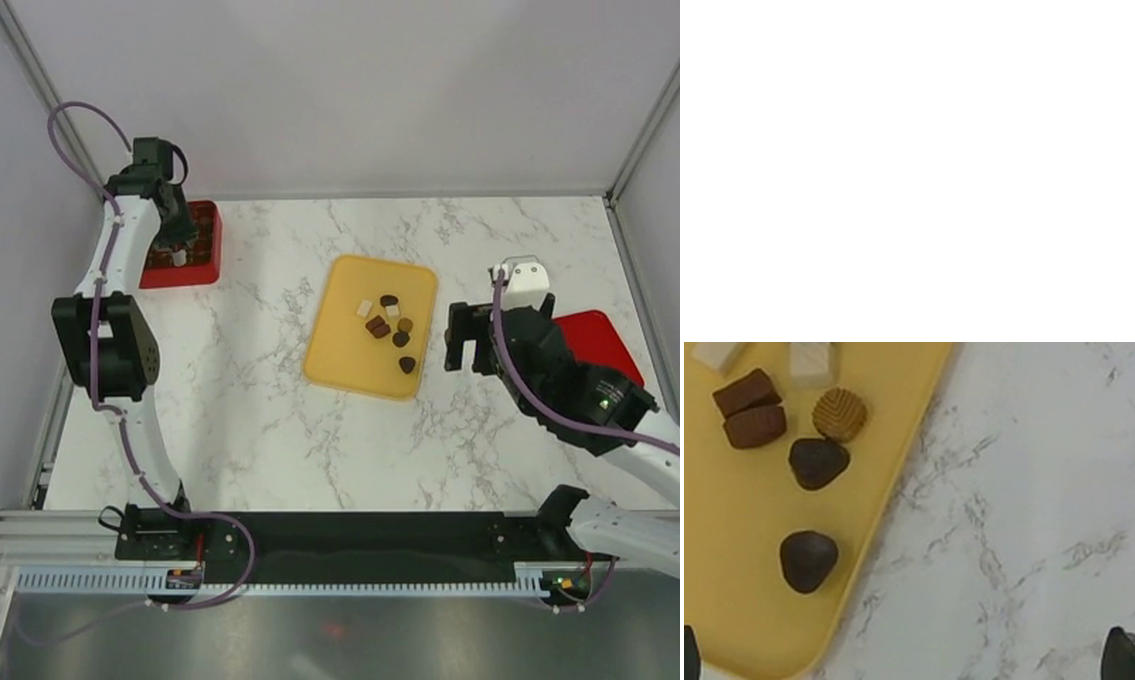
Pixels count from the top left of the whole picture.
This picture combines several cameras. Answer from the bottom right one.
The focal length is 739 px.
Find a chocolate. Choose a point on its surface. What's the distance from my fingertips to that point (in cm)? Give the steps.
Where the fingertips would meet: at (896, 653), depth ≈ 14.9 cm
Chocolate: at (819, 463), depth ≈ 41.3 cm
Forward = object depth - fingertip depth = 41.3 - 14.9 = 26.4 cm
Right of the fingertips ≈ -4.7 cm
Down from the fingertips ≈ -6.9 cm
Total distance = √(forward² + right² + down²) = √(26.4² + (-4.7)² + (-6.9)²) = 27.7 cm
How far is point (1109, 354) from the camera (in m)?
0.438
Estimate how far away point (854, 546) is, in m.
0.414
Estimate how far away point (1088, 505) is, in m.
0.415
